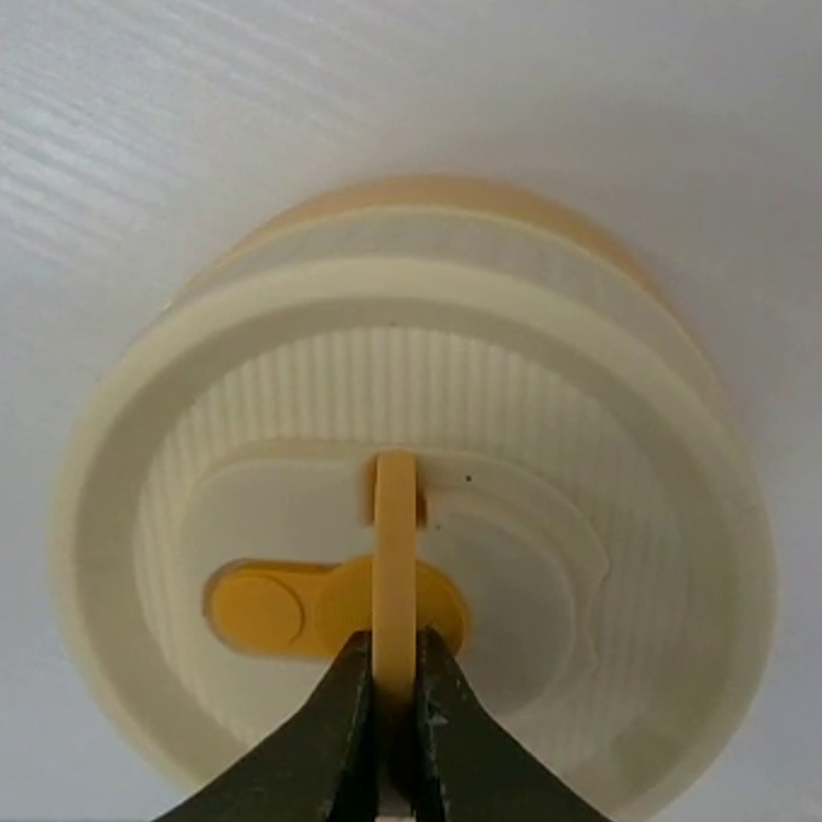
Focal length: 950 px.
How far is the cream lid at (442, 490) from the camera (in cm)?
14.0
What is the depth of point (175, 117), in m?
0.180
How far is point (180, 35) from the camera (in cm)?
17.2
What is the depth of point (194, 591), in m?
0.153
